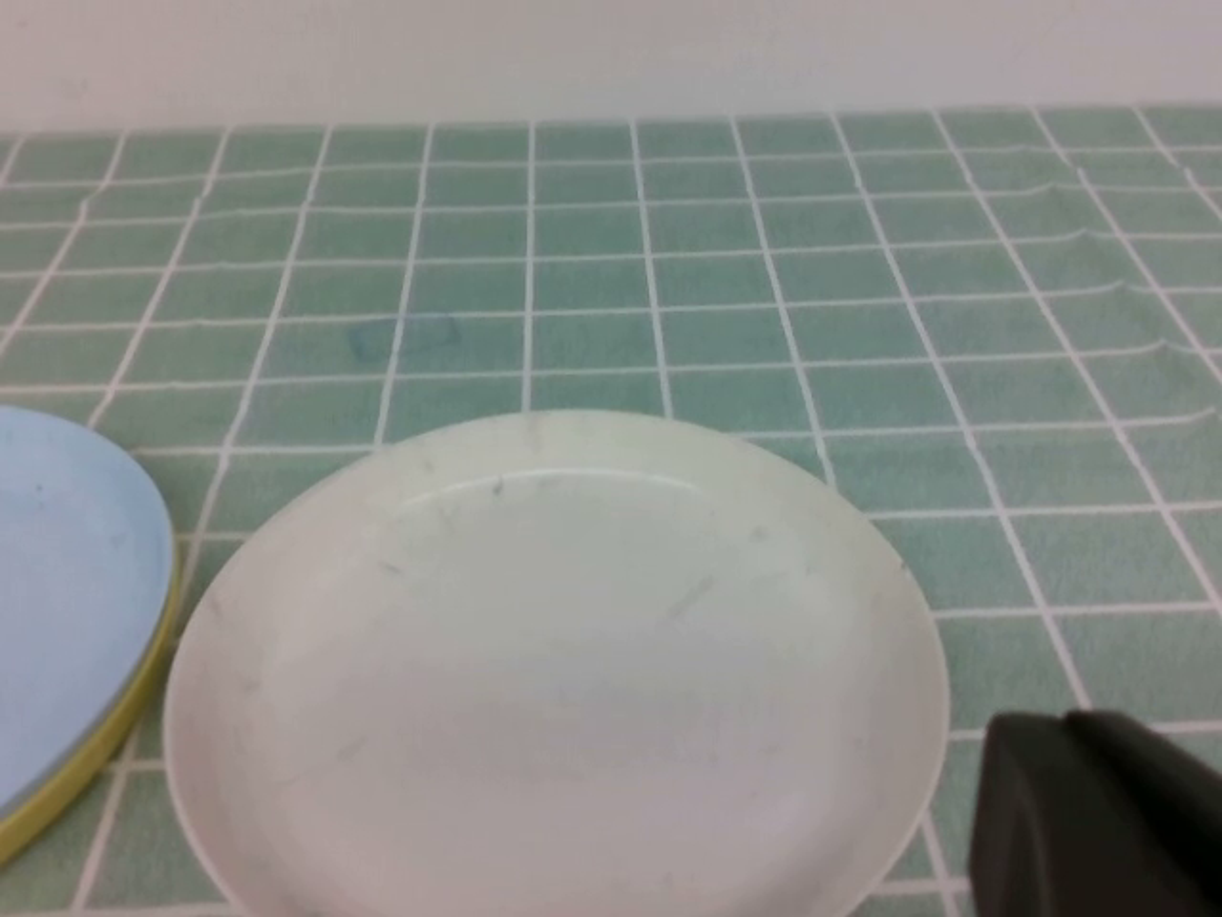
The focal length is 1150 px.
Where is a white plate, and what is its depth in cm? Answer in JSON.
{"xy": [587, 663], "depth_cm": 31.8}
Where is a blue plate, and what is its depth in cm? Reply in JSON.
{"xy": [86, 533], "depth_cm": 35.4}
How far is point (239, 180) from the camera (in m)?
0.55
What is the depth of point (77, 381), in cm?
42.6
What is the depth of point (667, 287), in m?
0.48
